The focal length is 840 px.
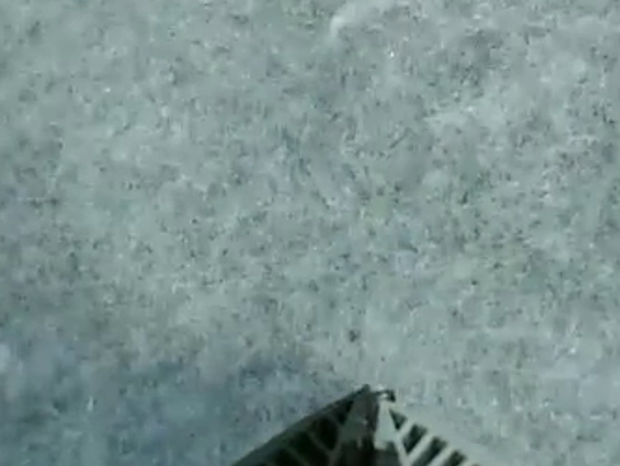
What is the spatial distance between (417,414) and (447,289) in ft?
0.101

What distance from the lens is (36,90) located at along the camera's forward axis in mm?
170

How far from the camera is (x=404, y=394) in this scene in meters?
0.139

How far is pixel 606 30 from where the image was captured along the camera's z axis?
142 millimetres

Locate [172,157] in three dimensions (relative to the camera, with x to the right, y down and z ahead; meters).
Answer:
(-0.025, -0.014, 0.160)

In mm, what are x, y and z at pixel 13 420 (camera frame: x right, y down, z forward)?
(-53, 34, 158)

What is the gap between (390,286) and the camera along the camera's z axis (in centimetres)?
14.4

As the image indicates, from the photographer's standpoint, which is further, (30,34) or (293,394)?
(30,34)

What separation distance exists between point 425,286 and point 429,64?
0.040 metres

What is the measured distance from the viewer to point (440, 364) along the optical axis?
139mm

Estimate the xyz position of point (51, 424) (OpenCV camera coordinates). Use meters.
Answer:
(-0.046, 0.034, 0.156)

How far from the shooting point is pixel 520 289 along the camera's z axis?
13.7 centimetres

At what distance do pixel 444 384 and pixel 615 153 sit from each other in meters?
0.048

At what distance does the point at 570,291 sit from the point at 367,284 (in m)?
0.035

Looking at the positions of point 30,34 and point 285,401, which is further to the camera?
point 30,34

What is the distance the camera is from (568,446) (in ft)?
0.425

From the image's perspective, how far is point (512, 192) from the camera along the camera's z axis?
141 millimetres

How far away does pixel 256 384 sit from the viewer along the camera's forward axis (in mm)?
147

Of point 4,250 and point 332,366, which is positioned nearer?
point 332,366
